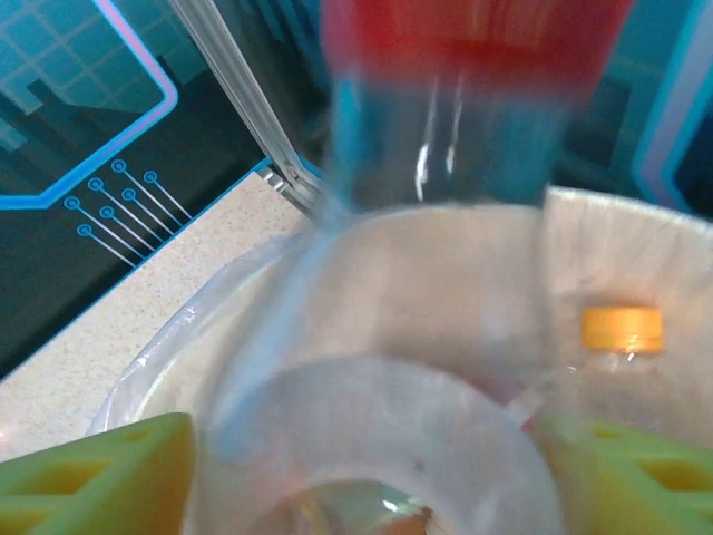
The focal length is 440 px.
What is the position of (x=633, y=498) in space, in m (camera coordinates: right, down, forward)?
(0.041, 0.033, 0.063)

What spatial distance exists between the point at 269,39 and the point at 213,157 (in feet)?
0.779

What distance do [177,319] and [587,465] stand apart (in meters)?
0.144

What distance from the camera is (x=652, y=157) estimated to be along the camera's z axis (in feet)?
0.644

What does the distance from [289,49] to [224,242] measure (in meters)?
0.283

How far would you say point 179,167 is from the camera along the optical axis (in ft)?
1.998

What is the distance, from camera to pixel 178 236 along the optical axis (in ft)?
2.105

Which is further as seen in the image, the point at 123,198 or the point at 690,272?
the point at 123,198

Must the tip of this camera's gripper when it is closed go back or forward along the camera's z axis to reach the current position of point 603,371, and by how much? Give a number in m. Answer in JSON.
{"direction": "forward", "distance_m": 0.097}

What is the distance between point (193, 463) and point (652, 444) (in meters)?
0.089

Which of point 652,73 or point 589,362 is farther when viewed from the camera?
point 589,362

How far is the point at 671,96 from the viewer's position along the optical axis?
0.170m

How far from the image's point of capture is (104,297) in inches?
24.65

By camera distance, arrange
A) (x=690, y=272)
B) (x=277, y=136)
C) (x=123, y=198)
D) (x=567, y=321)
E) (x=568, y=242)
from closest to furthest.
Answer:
(x=690, y=272) < (x=568, y=242) < (x=567, y=321) < (x=123, y=198) < (x=277, y=136)

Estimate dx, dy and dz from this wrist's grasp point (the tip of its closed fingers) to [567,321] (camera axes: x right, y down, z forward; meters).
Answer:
(0.099, -0.011, 0.116)

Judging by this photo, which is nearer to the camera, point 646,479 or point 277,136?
point 646,479

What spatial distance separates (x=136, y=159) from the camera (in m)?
0.565

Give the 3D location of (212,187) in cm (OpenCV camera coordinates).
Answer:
(-22.1, -12.8, 66.0)

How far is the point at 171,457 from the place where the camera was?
8.3 centimetres

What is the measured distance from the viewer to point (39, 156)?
49.4 cm

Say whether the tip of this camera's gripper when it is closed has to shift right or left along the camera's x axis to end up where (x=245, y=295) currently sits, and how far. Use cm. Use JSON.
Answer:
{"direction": "left", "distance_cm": 4.8}

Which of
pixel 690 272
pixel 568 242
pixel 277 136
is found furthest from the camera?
pixel 277 136

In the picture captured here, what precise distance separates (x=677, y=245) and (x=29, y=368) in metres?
0.733

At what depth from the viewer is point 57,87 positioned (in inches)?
18.45

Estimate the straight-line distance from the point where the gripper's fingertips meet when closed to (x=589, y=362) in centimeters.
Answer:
14.5

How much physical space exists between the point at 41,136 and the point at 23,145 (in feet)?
0.067

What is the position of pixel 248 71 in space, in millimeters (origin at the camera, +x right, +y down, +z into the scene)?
(-139, -255, 552)
